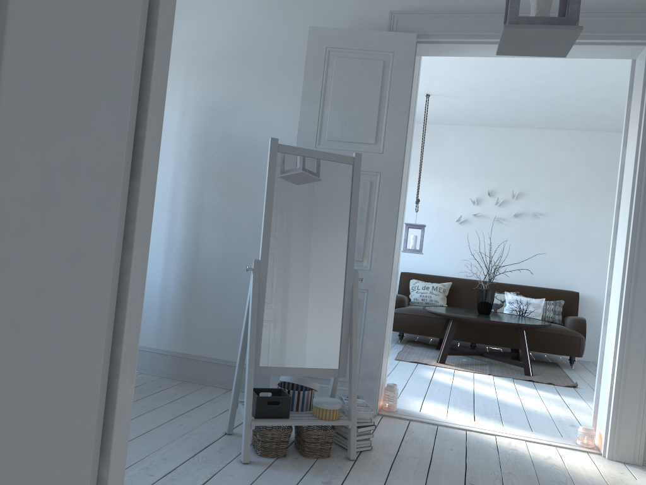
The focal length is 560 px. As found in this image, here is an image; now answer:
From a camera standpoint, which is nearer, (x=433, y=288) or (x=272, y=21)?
(x=272, y=21)

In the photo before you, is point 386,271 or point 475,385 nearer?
point 386,271

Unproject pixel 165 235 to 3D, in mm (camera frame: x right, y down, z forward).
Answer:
(-1095, -118, 3890)

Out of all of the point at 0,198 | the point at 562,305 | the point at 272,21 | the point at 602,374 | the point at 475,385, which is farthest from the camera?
the point at 562,305

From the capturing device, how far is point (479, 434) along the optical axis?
10.8 ft

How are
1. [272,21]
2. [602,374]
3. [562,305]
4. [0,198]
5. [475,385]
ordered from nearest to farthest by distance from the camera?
[0,198]
[602,374]
[272,21]
[475,385]
[562,305]

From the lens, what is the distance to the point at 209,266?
12.5 ft

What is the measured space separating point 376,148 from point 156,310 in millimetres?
1874

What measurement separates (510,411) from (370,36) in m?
2.69

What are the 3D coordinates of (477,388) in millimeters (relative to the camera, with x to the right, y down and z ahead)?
(1257, 1106, 4557)

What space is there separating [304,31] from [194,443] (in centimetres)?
261

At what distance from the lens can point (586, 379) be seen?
5.52m

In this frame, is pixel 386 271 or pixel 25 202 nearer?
pixel 25 202

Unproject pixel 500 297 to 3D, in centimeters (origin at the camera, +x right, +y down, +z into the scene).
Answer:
(211, 53, 663)

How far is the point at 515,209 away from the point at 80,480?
22.9ft

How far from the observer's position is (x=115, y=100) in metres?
0.72

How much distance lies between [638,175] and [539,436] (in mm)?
1608

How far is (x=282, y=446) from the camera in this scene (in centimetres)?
270

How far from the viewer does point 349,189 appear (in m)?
2.86

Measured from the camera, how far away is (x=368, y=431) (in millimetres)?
2834

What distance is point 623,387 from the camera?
3078 mm

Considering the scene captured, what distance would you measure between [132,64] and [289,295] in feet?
6.62

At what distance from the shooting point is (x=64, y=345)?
680mm
